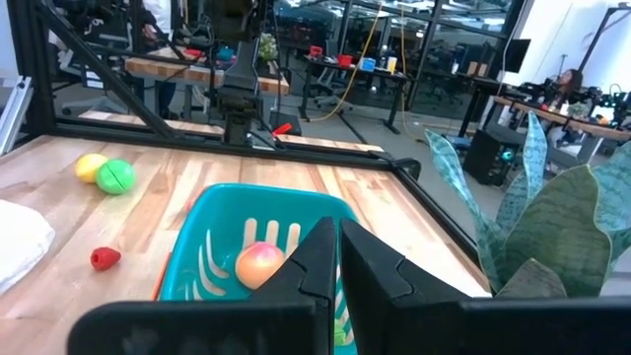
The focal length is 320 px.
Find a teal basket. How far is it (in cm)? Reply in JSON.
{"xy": [242, 213], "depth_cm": 45.8}
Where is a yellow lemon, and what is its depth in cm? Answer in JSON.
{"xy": [89, 164], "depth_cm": 56.3}
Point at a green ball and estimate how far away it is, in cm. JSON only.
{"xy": [114, 176], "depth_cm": 55.7}
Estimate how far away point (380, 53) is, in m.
3.847
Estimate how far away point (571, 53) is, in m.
3.902
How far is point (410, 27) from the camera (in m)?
4.039
